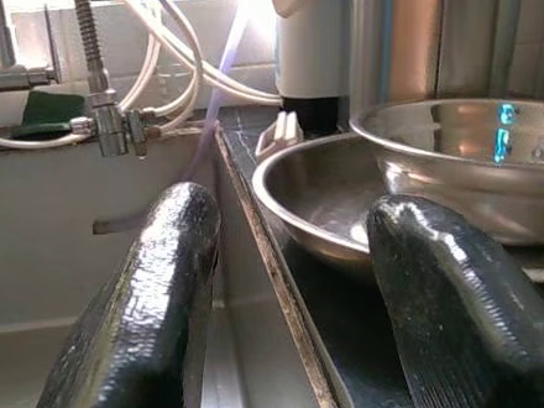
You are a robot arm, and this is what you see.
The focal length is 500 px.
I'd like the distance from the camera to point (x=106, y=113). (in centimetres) approx. 39.1 centimetres
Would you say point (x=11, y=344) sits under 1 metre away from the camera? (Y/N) Y
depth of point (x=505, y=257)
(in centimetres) approx. 7.3 centimetres
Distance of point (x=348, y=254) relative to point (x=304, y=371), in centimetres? approx. 4.7 centimetres
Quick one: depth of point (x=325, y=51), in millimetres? approx. 439 millimetres
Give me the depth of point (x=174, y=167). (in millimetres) approx. 541 millimetres
